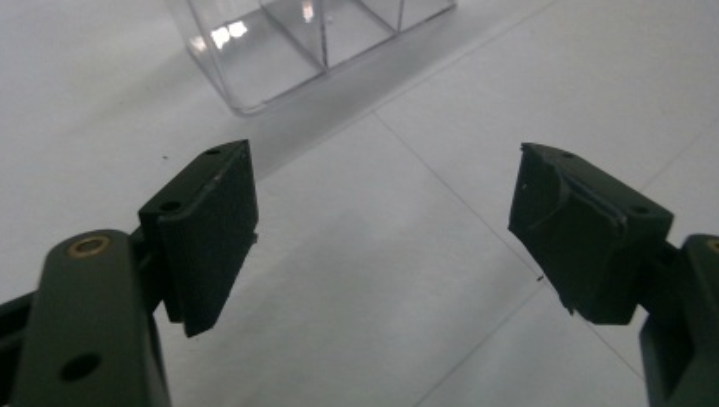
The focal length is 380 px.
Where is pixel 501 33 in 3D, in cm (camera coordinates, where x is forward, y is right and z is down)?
(20.1, 7.6, -9.1)

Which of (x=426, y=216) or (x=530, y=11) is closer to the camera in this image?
(x=426, y=216)

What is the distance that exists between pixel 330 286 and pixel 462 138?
0.289 ft

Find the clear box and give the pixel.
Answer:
(322, 37)

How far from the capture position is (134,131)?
6.25 inches

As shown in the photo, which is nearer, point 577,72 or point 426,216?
point 426,216

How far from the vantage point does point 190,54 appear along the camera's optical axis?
0.181 meters

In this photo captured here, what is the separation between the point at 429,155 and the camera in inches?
6.47

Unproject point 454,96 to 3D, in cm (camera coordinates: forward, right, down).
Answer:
(17.9, 4.5, -5.1)

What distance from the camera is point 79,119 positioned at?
160 millimetres

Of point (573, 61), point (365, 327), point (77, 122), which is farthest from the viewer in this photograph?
point (573, 61)

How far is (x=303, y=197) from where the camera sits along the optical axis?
0.152 metres

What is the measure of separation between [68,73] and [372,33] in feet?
0.478

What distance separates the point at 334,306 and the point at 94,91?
0.145 m

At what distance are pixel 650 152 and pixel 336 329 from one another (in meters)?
0.160

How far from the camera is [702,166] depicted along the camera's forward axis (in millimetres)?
167

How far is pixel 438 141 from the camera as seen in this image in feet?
0.549

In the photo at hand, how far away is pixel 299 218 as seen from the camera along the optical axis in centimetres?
14.8
